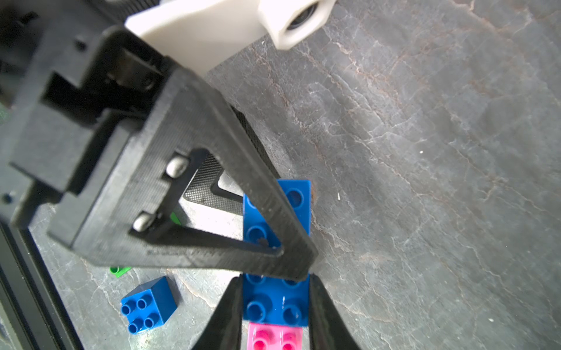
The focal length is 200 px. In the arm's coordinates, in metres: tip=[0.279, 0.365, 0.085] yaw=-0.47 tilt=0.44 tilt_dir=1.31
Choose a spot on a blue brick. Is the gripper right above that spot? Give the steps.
Blue brick: at (276, 302)
Going straight down, the gripper lands at: (276, 286)
Gap right in the image ≈ 0.000 m
Gap up in the image ≈ -0.003 m
Image right, in the arm's axes = (cos(yaw), sin(yaw)) = (cos(-0.47), sin(-0.47)) = (0.892, -0.453)
Image up, in the arm's axes = (-sin(yaw), cos(yaw)) = (0.453, 0.892)
Move = gap right × image right + gap up × image up = 0.000 × (0.892, -0.453) + (-0.003) × (0.453, 0.892) = (-0.001, -0.003) m
Target = tip + move = (0.279, 0.365) + (-0.001, -0.003) = (0.278, 0.362) m
Distance to move = √((-0.001)² + (-0.003)²) = 0.003 m
Lined up (within 0.02 m)? 0.003 < 0.02, so yes
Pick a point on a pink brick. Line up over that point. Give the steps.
Pink brick: at (275, 336)
Going straight down, the gripper lands at: (276, 286)
Gap right in the image ≈ 0.000 m
Gap up in the image ≈ -0.021 m
Image right, in the arm's axes = (cos(yaw), sin(yaw)) = (cos(-0.47), sin(-0.47)) = (0.892, -0.453)
Image up, in the arm's axes = (-sin(yaw), cos(yaw)) = (0.453, 0.892)
Move = gap right × image right + gap up × image up = 0.000 × (0.892, -0.453) + (-0.021) × (0.453, 0.892) = (-0.010, -0.019) m
Target = tip + move = (0.279, 0.365) + (-0.010, -0.019) = (0.269, 0.346) m
Distance to move = √((-0.010)² + (-0.019)²) = 0.021 m
Lined up before the move (within 0.02 m)? 0.021 ≥ 0.02, so no
